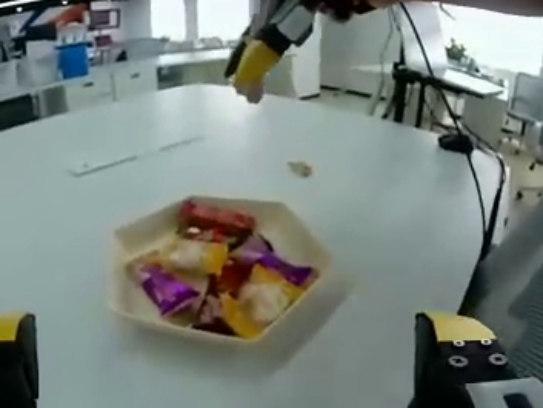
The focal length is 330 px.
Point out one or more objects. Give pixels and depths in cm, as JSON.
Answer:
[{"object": "hexagonal container", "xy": [149, 300], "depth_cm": 26.4}]

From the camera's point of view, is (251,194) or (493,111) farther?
(493,111)

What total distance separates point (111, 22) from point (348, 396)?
5.77m

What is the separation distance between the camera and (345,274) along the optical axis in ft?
1.05

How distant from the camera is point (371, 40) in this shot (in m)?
4.27

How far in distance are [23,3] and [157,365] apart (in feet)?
23.74

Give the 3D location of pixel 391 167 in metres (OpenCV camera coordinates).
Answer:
(0.220, -0.063, 0.562)

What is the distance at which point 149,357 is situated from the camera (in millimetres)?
220

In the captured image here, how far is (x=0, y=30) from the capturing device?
13.082 ft

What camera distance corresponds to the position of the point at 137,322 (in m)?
0.22

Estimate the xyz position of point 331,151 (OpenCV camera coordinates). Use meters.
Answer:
(0.118, -0.099, 0.618)

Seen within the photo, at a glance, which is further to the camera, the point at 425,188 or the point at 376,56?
the point at 376,56

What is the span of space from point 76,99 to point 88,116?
146.6cm

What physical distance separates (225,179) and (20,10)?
7205 mm

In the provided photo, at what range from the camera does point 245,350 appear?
23.7 cm

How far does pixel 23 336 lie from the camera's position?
0.07 metres

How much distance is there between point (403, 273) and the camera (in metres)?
0.32

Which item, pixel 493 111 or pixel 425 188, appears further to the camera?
pixel 493 111
